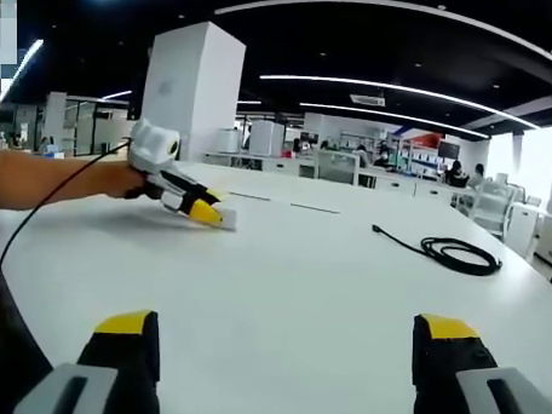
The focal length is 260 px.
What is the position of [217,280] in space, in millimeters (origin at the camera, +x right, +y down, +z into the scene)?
(-60, 75, 250)

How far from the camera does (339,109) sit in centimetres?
538.0

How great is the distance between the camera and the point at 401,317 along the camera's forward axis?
0.20 meters

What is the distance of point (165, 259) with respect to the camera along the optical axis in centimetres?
27.6

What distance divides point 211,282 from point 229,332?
0.251 ft

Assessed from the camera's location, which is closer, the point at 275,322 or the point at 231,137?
the point at 275,322

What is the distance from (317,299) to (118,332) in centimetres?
19.1

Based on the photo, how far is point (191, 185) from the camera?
1.366 feet

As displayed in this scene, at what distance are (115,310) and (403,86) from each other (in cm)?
544.9

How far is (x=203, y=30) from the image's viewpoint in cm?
276.9

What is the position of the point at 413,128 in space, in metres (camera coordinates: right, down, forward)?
(3.280, -1.883, 5.318)

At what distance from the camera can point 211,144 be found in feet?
11.24

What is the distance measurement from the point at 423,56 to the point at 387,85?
1.38 m

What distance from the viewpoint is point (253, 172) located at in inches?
47.73

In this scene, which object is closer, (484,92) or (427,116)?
(484,92)

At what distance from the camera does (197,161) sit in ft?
10.64

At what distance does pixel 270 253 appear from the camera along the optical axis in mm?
334

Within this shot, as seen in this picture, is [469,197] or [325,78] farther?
[325,78]

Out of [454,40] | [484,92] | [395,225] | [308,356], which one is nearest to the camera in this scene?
[308,356]

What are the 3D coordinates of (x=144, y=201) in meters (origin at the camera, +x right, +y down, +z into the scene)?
(-0.289, -0.012, 0.511)

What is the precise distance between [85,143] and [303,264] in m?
7.56

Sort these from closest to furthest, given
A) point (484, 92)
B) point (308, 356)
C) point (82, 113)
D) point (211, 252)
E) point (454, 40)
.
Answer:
point (308, 356)
point (211, 252)
point (454, 40)
point (484, 92)
point (82, 113)

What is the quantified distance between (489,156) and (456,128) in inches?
45.63
